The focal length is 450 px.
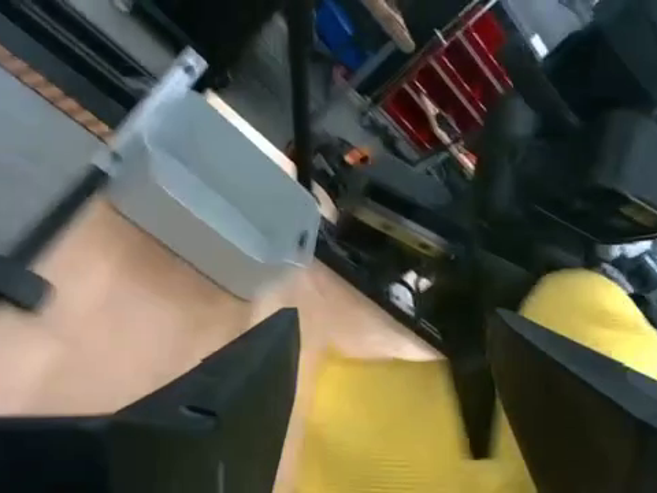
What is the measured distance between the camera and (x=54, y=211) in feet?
1.19

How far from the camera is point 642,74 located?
185 millimetres

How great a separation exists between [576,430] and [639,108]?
185mm

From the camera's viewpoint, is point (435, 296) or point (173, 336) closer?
point (435, 296)

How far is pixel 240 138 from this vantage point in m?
0.48

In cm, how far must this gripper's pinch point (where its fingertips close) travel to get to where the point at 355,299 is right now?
52.1

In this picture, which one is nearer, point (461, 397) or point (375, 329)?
point (461, 397)

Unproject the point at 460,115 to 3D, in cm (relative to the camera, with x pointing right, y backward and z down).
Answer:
(108.7, -359.5, -107.3)

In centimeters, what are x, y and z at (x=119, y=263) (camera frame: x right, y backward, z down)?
(-17.4, -38.0, 1.4)

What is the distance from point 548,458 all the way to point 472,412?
104 millimetres

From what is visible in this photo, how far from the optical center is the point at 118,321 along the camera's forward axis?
0.35 meters

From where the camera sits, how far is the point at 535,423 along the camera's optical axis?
0.08m

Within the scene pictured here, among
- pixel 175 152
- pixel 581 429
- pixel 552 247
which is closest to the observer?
pixel 581 429

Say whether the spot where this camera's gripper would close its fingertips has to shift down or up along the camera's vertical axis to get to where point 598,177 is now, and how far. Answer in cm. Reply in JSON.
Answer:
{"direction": "up", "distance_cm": 4.5}

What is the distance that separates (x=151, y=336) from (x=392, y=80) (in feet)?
11.56

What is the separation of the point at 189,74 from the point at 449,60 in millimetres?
3484

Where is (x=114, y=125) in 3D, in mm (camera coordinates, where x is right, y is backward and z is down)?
(-220, -469, -125)

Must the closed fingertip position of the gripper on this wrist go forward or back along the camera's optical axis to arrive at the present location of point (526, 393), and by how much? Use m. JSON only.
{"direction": "back", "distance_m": 0.027}

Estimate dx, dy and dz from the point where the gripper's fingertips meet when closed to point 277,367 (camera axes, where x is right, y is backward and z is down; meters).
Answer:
(-0.026, 0.024, 0.004)

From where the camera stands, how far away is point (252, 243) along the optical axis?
0.52 meters

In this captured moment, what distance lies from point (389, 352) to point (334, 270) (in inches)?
5.38

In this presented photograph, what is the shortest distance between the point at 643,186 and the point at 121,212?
392mm

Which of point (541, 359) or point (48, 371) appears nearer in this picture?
point (541, 359)

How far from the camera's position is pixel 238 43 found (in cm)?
46.9

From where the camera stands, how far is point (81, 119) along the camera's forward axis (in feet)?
1.45

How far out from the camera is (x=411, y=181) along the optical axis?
20.2 cm

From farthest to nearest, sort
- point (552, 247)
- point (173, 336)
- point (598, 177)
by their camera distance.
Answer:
point (173, 336), point (552, 247), point (598, 177)
